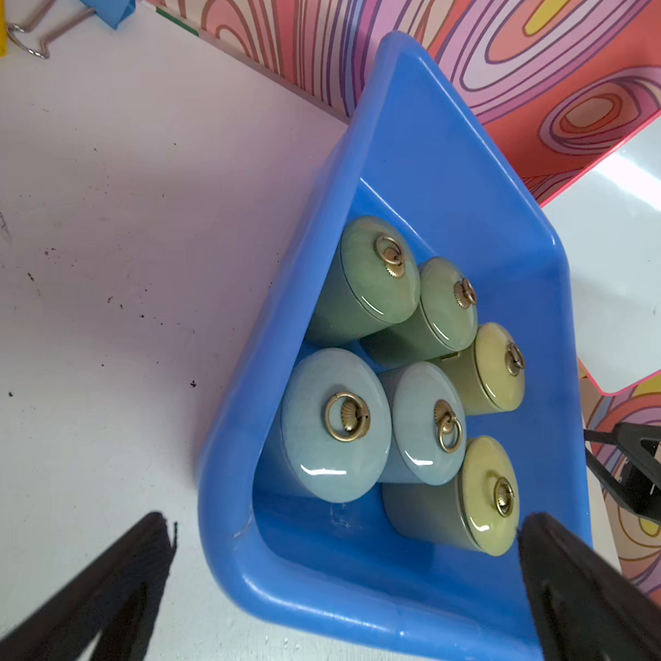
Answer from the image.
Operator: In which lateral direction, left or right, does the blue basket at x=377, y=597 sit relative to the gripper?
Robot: Right!
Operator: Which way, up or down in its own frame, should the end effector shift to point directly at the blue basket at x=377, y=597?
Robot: You'd move down.
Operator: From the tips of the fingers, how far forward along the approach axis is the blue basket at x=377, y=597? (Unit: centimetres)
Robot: Estimated 2.9 centimetres.
